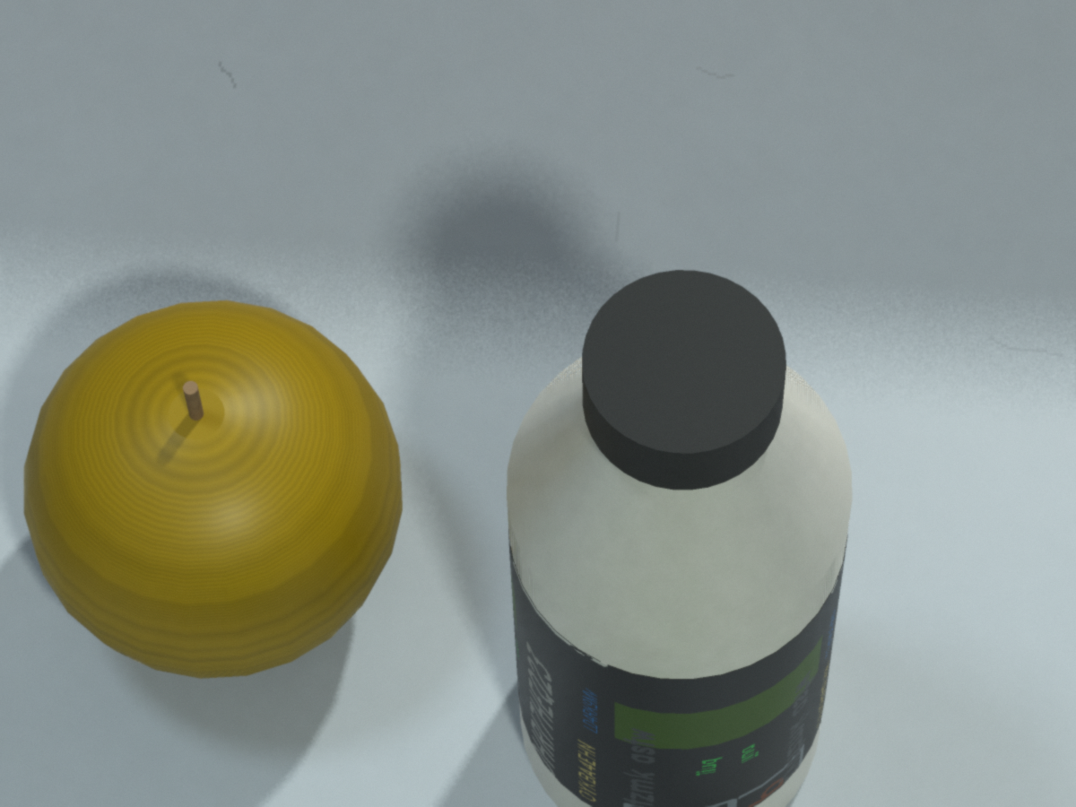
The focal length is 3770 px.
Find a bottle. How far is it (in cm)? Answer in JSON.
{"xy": [676, 556], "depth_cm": 56.9}
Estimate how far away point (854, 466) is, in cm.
70.2
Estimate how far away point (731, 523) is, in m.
0.57
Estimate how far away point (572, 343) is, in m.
0.71
